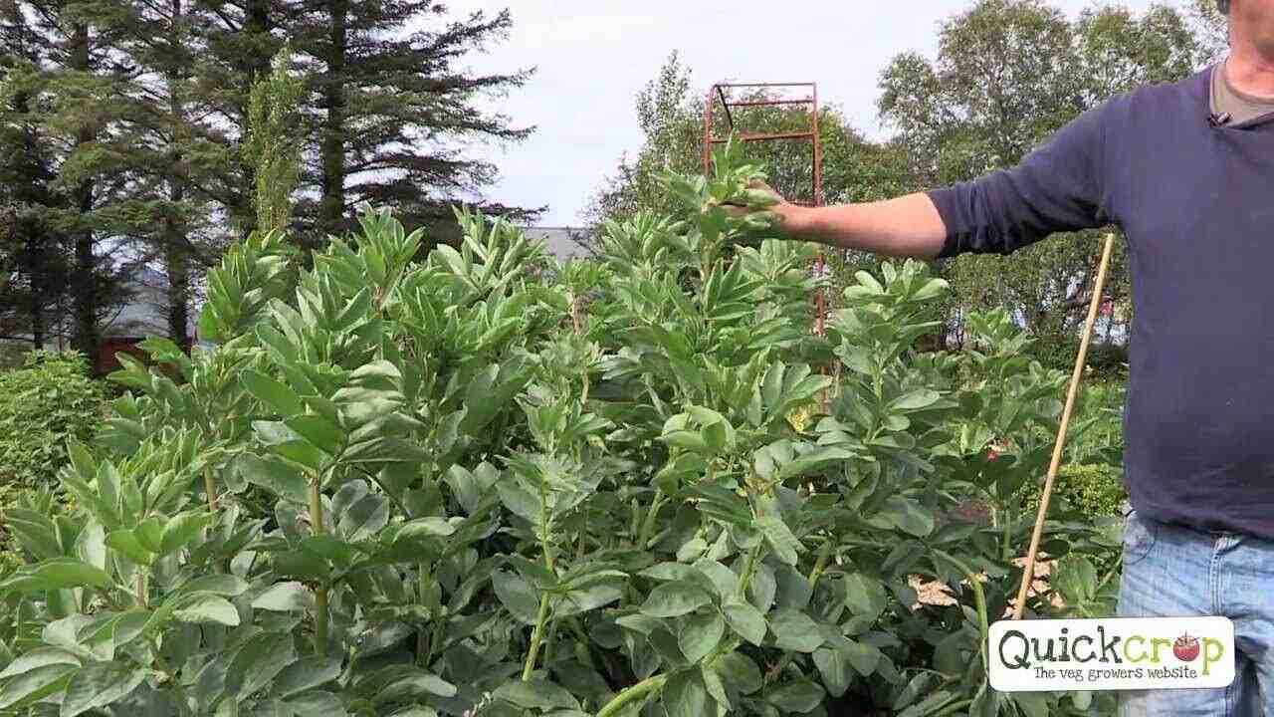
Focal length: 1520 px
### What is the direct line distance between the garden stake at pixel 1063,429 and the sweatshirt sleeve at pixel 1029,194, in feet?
1.6 ft

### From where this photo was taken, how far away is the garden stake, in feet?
9.0 ft

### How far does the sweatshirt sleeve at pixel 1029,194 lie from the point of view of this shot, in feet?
9.7 ft

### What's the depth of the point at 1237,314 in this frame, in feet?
8.5 ft

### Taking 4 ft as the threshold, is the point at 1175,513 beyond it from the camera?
yes

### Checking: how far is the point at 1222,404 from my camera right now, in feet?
8.5 ft

